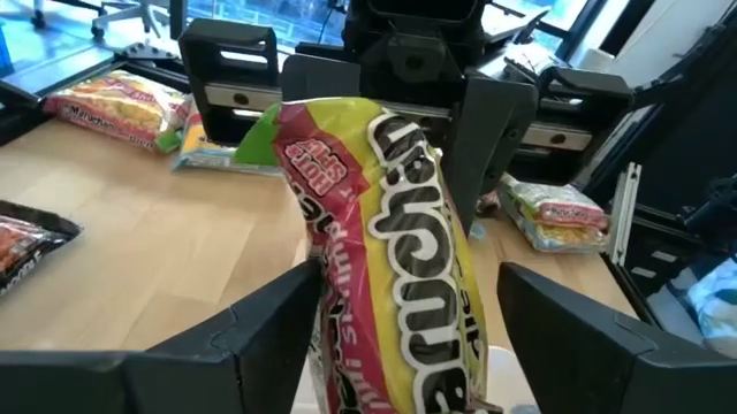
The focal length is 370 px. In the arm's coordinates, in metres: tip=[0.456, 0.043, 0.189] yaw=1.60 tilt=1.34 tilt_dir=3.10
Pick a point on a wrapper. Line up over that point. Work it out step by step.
Wrapper: pixel (380, 240)
Going straight down, the gripper lands: below the picture
Offset right in the picture ≈ -0.015 m
Offset up in the picture ≈ -0.013 m, ignoring height (the point only appears above the landing spot because of the viewpoint)
Picture right, in the arm's axes = (cos(yaw), sin(yaw)) = (cos(1.60), sin(1.60)) = (-0.029, 1.000)
Picture up, in the arm's axes = (-sin(yaw), cos(yaw)) = (-1.000, -0.029)
Move = offset right × picture right + offset up × picture up = -0.015 × (-0.029, 1.000) + (-0.013) × (-1.000, -0.029) = (0.013, -0.015) m
Target = tip + move = (0.456, 0.043) + (0.013, -0.015) = (0.469, 0.028) m
Distance to move = √(0.013² + (-0.015)²) = 0.01985 m
Lined up before moving (within 0.02 m)? 0.01985 < 0.02, so yes
